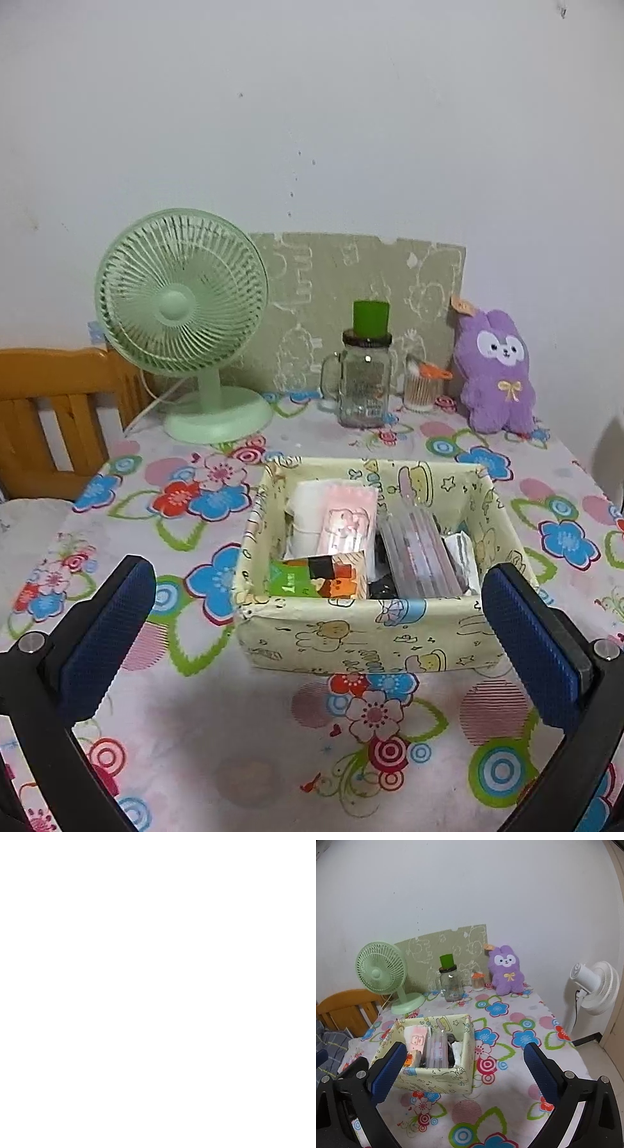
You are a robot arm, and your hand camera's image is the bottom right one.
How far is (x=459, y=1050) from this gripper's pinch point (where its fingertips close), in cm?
17.7

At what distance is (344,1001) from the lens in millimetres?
703

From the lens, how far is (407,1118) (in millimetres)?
192

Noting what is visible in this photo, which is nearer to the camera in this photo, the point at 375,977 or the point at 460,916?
the point at 375,977

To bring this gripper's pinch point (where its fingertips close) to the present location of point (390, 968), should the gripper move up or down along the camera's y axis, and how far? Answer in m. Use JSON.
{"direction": "up", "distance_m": 0.135}

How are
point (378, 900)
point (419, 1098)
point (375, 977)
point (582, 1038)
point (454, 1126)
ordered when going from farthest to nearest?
point (582, 1038)
point (378, 900)
point (375, 977)
point (419, 1098)
point (454, 1126)

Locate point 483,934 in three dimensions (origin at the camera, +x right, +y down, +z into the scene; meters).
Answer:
(0.064, -0.269, 0.618)

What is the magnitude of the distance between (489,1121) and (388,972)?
1.697 ft

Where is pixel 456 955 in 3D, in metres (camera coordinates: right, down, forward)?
(-0.059, -0.178, 0.660)

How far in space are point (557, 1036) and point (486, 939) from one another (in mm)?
491

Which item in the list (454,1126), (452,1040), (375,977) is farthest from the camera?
(375,977)

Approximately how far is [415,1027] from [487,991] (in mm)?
374

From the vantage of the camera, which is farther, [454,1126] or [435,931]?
[435,931]

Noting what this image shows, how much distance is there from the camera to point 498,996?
58.2cm

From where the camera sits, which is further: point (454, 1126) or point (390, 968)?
point (390, 968)

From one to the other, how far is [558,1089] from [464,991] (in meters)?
0.62

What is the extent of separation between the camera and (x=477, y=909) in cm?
56.5

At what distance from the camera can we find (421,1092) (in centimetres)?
25.4

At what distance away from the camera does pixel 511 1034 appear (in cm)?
38.2

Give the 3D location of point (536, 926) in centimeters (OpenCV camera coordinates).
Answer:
(32.0, -32.8, 59.3)

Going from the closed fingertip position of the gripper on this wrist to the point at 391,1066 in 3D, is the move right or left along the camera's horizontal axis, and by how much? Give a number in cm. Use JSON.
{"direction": "left", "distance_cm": 5.0}

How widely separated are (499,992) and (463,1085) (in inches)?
16.21

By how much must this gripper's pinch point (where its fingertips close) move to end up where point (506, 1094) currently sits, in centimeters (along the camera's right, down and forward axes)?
(7.6, 15.1, 10.3)

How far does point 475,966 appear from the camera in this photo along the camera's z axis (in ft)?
2.25

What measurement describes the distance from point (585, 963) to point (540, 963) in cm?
34.5

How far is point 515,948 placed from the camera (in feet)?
2.12

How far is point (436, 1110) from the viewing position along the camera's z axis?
21.4 cm
